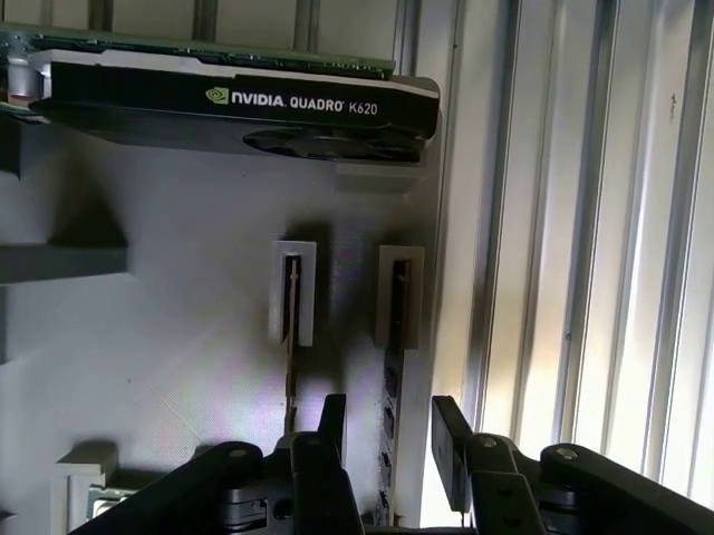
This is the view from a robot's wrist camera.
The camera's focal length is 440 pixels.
How far away does the grey holder at (278, 292) sit from the point where this was shot?
14.6 cm
How far away from the viewer does the graphics card at (224, 99) sit?
9.3 cm
What's the z-distance of the surface at (248, 283) from the camera?
16.7 cm
how far is it the grey holder at (278, 292) to the graphics card at (224, 99)
6.9 cm
Give me the direct distance from the surface at (158, 17) to the surface at (248, 283).
10.6 cm
What depth does the camera see the surface at (158, 17) at?
16.4 cm
In this picture, how far from the camera is the surface at (94, 256)?
14.4 cm
